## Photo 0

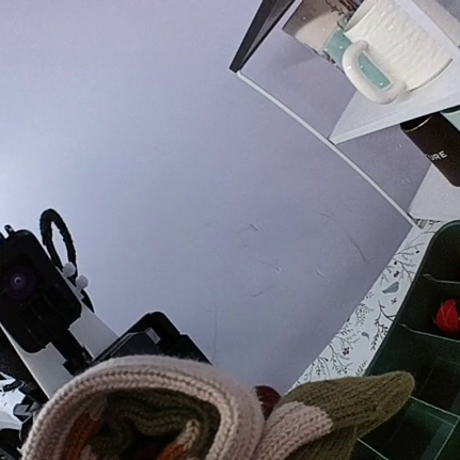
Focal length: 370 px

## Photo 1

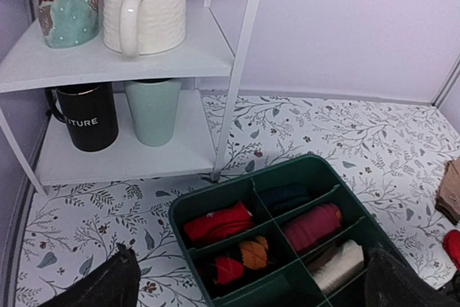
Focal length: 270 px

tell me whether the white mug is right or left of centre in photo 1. left
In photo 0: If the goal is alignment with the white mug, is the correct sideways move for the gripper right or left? right
